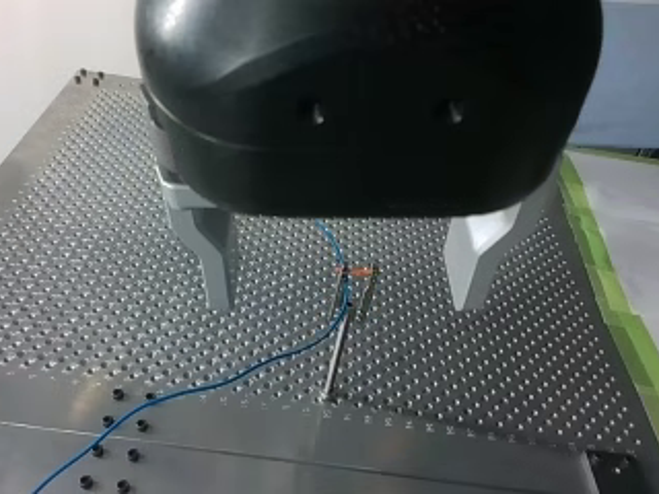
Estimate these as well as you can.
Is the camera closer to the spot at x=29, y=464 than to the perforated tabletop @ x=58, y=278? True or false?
True.

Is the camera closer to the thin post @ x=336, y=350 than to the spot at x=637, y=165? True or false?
True.

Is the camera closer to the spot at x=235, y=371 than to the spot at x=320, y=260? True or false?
True.

